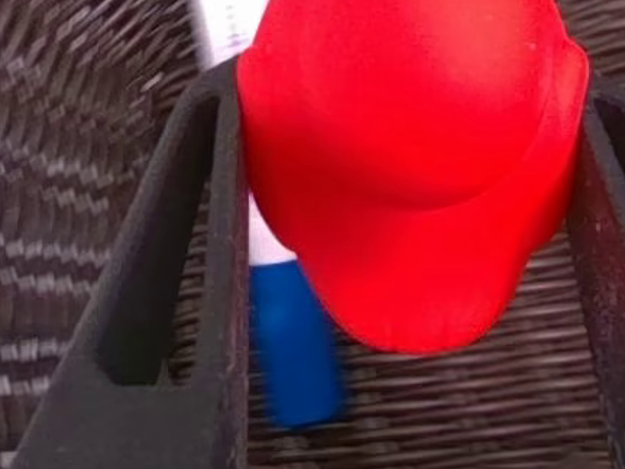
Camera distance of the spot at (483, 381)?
The spot at (483, 381) is at a depth of 22.6 cm.
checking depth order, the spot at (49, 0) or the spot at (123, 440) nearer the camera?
Between the spot at (49, 0) and the spot at (123, 440), the one closer to the camera is the spot at (123, 440).
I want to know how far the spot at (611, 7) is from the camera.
The z-distance from the camera to the spot at (611, 7) is 24.0 cm.
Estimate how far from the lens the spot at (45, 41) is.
The camera's distance to the spot at (45, 41) comes out to 22.5 cm.
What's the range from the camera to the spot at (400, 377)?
The z-distance from the camera to the spot at (400, 377) is 23.1 cm.
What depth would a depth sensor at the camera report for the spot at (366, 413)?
The distance from the camera to the spot at (366, 413) is 23.1 cm.
